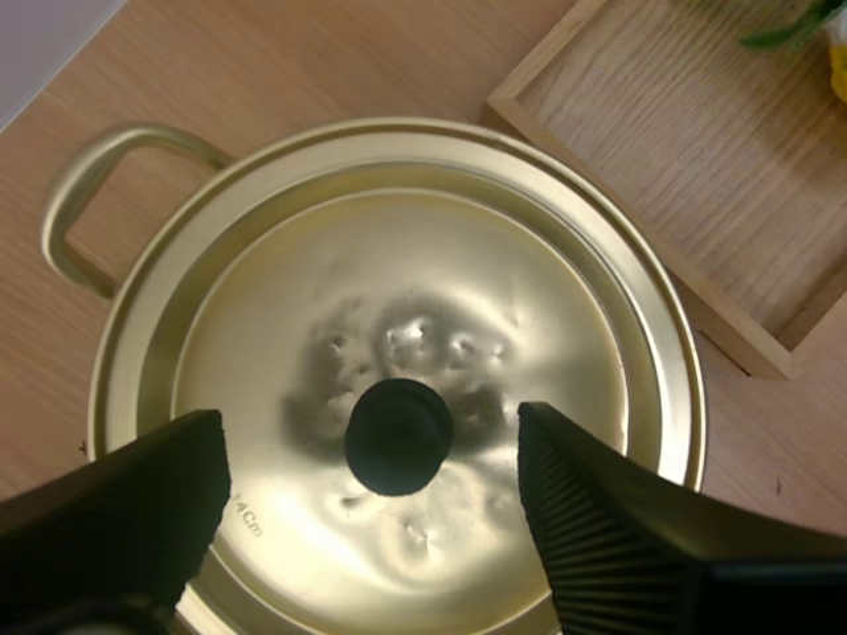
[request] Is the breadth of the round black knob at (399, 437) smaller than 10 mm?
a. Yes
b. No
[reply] b. No
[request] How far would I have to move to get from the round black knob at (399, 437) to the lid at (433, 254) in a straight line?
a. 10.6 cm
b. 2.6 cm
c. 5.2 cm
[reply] c. 5.2 cm
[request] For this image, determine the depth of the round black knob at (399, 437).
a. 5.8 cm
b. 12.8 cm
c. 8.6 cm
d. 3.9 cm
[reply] b. 12.8 cm
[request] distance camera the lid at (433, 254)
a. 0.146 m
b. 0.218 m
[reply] a. 0.146 m
